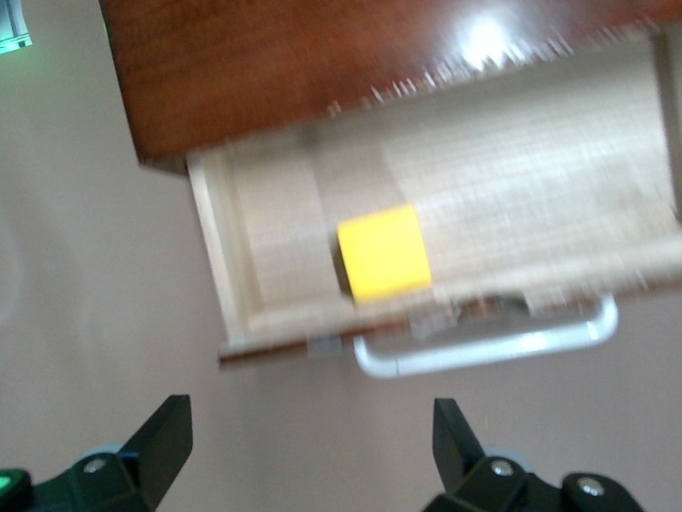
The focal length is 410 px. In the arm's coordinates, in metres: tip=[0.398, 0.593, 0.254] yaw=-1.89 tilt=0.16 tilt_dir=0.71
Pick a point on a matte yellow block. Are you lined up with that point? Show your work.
Matte yellow block: at (382, 244)
Where the gripper would land: (365, 307)
Gap right in the image ≈ 0.023 m
Gap up in the image ≈ 0.064 m
Image right, in the arm's axes = (cos(yaw), sin(yaw)) = (cos(-1.89), sin(-1.89)) = (-0.314, -0.949)
Image up, in the arm's axes = (-sin(yaw), cos(yaw)) = (0.949, -0.314)
Move = gap right × image right + gap up × image up = 0.023 × (-0.314, -0.949) + 0.064 × (0.949, -0.314) = (0.054, -0.042) m
Goal = tip + move = (0.398, 0.593) + (0.054, -0.042) = (0.452, 0.551) m
Distance to move = √(0.054² + (-0.042)²) = 0.068 m
Lined up (within 0.02 m)? 0.068 ≥ 0.02, so no
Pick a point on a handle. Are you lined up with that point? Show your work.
Handle: at (583, 331)
Where the gripper would land: (365, 307)
Gap right in the image ≈ 0.146 m
Gap up in the image ≈ 0.010 m (measured parallel to the ground, though from here the point appears below the landing spot)
Image right, in the arm's axes = (cos(yaw), sin(yaw)) = (cos(-1.89), sin(-1.89)) = (-0.314, -0.949)
Image up, in the arm's axes = (-sin(yaw), cos(yaw)) = (0.949, -0.314)
Move = gap right × image right + gap up × image up = 0.146 × (-0.314, -0.949) + 0.010 × (0.949, -0.314) = (-0.036, -0.142) m
Goal = tip + move = (0.398, 0.593) + (-0.036, -0.142) = (0.362, 0.451) m
Distance to move = √((-0.036)² + (-0.142)²) = 0.146 m
Lined up (within 0.02 m)? 0.146 ≥ 0.02, so no
